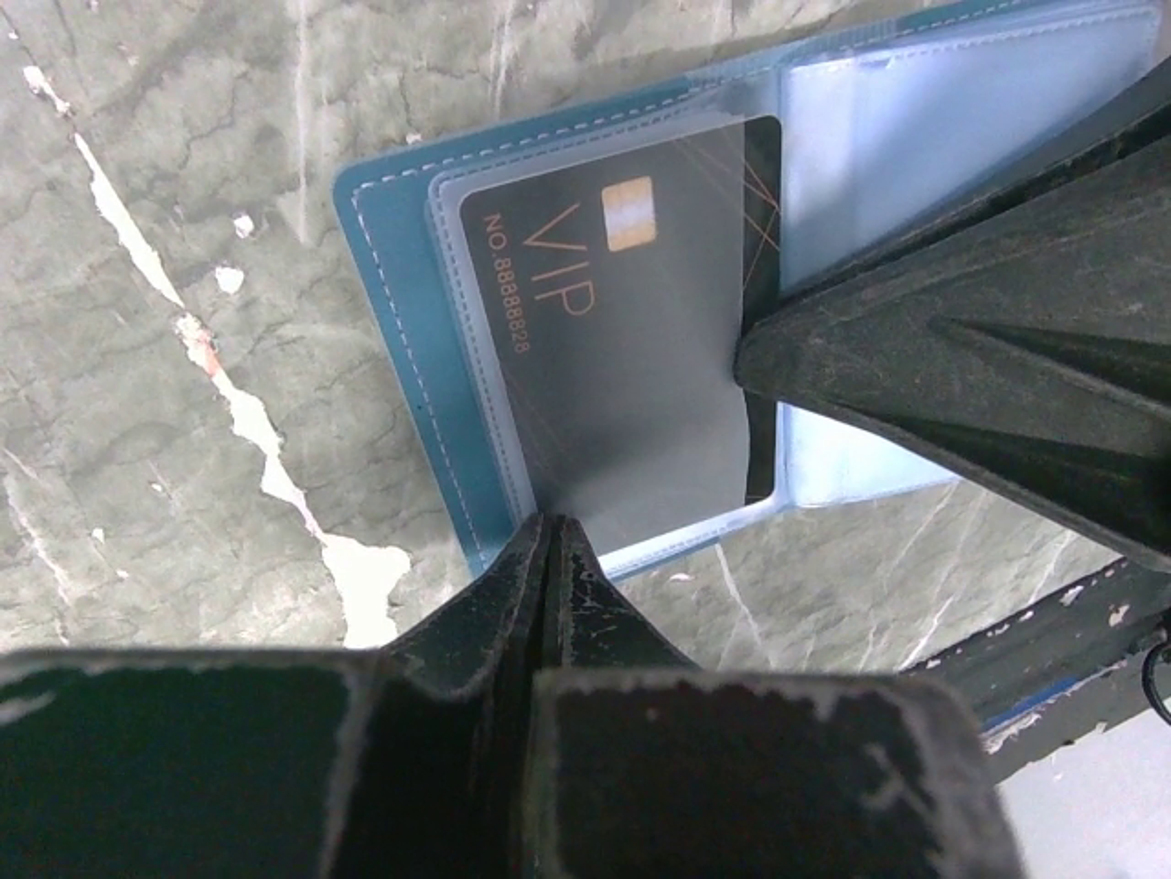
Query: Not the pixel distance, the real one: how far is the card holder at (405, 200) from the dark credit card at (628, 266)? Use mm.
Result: Roughly 39 mm
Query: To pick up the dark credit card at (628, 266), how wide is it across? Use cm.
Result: Roughly 5.2 cm
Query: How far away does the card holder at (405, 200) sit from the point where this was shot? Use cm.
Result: Roughly 11.1 cm
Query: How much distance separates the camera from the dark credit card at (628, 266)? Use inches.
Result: Roughly 4.9 in
